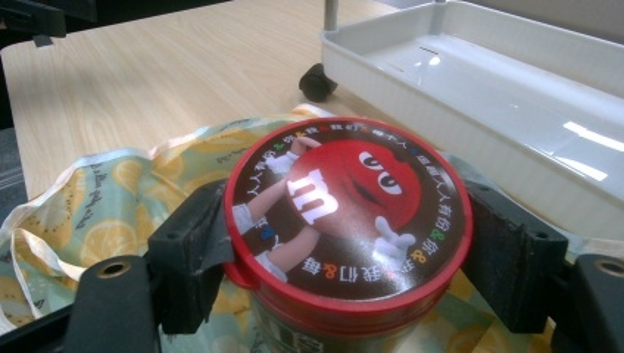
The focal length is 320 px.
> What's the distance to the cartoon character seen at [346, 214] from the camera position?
approximately 7.6 cm
